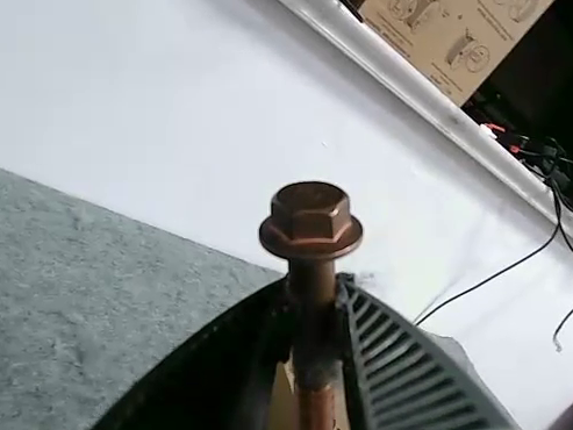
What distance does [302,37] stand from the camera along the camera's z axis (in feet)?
1.534

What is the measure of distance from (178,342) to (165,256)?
111 millimetres

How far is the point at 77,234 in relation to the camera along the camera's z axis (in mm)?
420

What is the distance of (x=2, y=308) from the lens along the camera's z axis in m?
0.310

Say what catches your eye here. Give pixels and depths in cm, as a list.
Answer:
- bolt (314,233): 12.2 cm

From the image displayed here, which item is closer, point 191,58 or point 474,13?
point 191,58

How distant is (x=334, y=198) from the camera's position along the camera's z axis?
125mm

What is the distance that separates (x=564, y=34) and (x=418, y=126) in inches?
24.17

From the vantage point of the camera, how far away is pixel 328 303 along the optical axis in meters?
0.127

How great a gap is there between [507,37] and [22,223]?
0.493 m

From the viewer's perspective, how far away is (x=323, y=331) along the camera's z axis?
0.129m

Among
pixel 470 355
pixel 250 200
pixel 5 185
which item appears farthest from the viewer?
pixel 470 355

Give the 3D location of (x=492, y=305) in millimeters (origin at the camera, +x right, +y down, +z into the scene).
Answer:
(311, 136, 779)

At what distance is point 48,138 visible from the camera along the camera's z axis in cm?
43.5

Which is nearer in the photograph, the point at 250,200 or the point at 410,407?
the point at 410,407

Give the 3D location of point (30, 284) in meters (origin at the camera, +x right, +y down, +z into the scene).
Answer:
(-0.161, 0.044, 0.340)

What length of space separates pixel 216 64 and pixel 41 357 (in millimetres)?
270

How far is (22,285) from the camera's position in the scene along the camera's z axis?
335 millimetres
